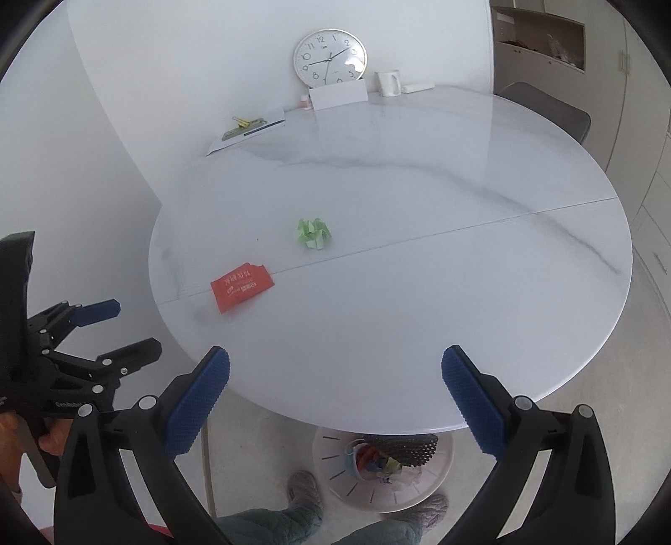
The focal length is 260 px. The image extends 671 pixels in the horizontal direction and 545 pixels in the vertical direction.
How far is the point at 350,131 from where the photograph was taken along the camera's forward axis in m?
0.598

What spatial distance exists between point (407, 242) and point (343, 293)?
0.382 feet

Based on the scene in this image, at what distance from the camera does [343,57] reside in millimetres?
662

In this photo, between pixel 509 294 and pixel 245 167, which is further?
pixel 245 167

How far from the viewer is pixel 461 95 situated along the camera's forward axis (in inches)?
27.87

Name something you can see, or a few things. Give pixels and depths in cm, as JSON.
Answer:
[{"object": "white bin", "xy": [335, 481], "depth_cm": 37.6}]

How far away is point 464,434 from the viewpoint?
2.462 feet

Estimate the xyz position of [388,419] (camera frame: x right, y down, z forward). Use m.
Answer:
(0.055, 0.142, 0.228)

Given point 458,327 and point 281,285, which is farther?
point 281,285

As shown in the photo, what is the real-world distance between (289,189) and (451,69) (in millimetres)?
939

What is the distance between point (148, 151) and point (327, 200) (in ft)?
3.144

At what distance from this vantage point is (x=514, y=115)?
575 mm

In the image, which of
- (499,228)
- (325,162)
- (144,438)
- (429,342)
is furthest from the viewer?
(325,162)

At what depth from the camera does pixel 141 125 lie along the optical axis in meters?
0.704

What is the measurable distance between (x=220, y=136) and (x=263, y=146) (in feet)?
1.160

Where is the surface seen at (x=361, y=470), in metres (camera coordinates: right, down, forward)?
(0.058, 0.412, 0.443)

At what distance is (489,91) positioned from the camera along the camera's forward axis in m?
0.809

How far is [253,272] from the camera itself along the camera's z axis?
35.7cm
